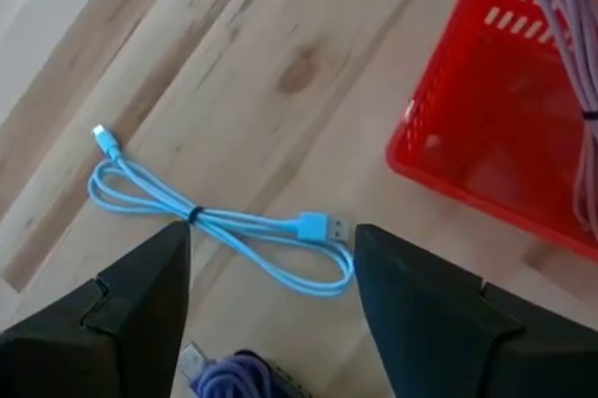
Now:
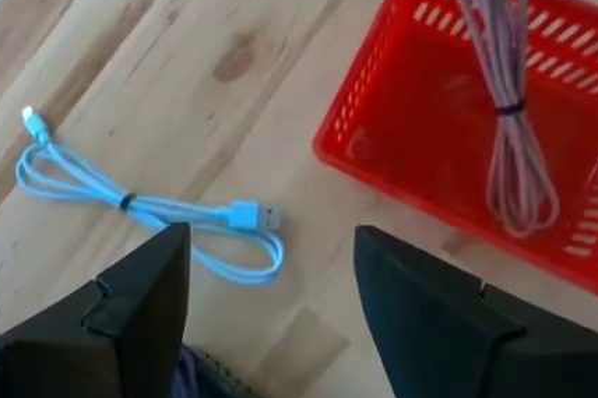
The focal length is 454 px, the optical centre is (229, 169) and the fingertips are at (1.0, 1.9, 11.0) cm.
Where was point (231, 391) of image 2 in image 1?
out of view
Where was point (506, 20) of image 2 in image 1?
[593, 20]
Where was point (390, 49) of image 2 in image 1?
[462, 56]
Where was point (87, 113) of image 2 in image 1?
[154, 129]
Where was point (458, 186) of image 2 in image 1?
[541, 194]
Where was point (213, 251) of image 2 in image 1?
[281, 262]
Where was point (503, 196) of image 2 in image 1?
[593, 204]
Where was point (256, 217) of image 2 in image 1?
[325, 228]
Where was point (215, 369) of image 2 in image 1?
[289, 383]
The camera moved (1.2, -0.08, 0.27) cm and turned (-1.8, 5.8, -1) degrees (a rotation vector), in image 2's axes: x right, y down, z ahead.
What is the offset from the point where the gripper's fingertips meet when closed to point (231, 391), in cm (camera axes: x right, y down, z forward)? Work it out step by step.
In image 1: out of view, so can't triangulate
Estimated depth ≈ 22.2 cm
Right of the camera = (x - centre x) × depth / focal length = (231 - 229) × 22.2 / 454 = 0.1 cm
Down from the camera = (y - centre y) × depth / focal length = (391 - 169) × 22.2 / 454 = 10.9 cm
Offset = (right, down, depth) - fingertips = (0.1, 10.9, 22.2) - (1.0, 1.9, 11.0) = (-0.9, 9.0, 11.2) cm
Between the fingers? no
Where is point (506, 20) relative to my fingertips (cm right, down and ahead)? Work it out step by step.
In image 1: (593, 20)
Lens distortion: small
Corrected for the turn = (593, 20) rotated by (1.8, -5.8, 1) degrees = (529, 21)
Disparity in x = 529 - 506 = 23 px
Pixels from centre = 529 - 229 = 300 px
Depth = (focal length × move right - pixels from centre × move ahead) / disparity = (454 × 1.2 - 300 × 0.27) / 23 = (544.8 - 81) / 23 = 463.8 / 23 = 20.2 cm
Right of the camera ≈ 12.5 cm
Down from the camera ≈ -6.7 cm
Offset = (right, down, depth) - fingertips = (12.5, -6.7, 20.2) - (1.0, 1.9, 11.0) = (11.5, -8.6, 9.2) cm
Between the fingers? no
